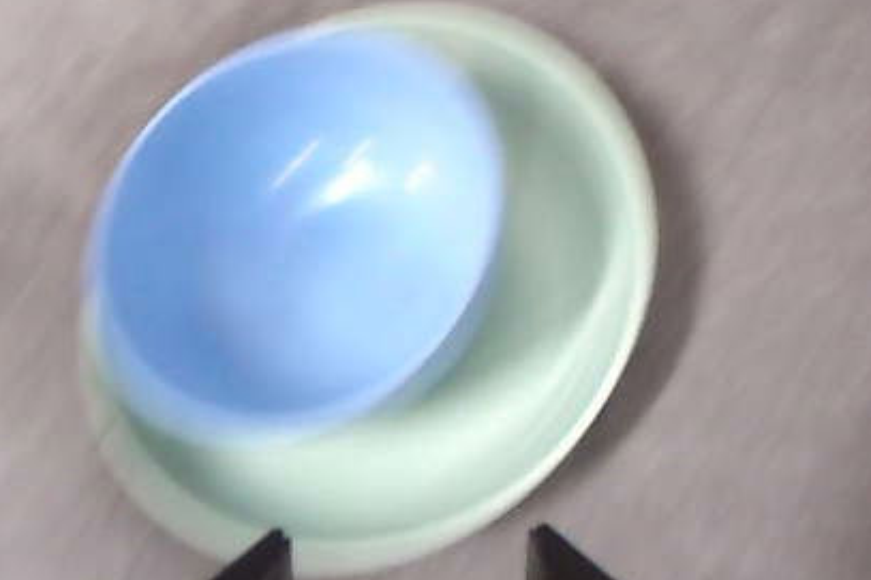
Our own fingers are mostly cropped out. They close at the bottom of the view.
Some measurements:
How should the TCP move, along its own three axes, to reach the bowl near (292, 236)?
Left by 0.040 m, down by 0.021 m and forward by 0.225 m.
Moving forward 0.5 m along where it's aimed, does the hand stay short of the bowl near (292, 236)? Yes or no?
No.
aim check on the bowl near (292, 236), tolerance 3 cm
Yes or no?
No.
